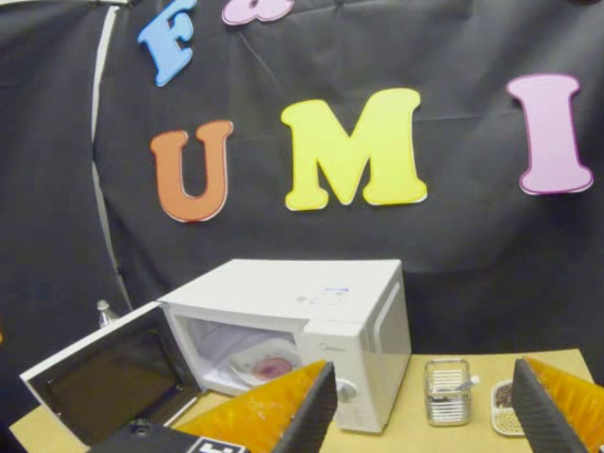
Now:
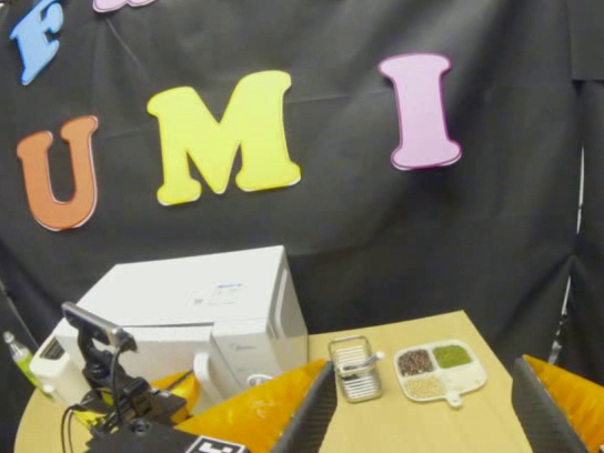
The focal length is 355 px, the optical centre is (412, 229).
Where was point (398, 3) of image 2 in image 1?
[520, 23]
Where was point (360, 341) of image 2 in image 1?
[460, 365]
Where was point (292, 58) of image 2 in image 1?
[421, 77]
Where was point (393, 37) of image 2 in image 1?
[520, 57]
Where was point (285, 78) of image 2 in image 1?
[415, 96]
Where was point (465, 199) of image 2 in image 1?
[596, 231]
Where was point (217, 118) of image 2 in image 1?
[348, 131]
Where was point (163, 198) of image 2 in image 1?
[291, 203]
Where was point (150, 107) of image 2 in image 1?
[284, 116]
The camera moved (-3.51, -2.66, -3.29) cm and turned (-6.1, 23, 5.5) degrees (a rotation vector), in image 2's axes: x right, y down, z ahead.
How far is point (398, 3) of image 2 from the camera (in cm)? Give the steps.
In image 1: (520, 23)
Lens distortion: too large to triangulate
Estimated depth ≈ 72.2 cm
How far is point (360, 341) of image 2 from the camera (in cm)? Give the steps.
In image 1: (460, 365)
Lens distortion: too large to triangulate
Estimated depth ≈ 68.2 cm
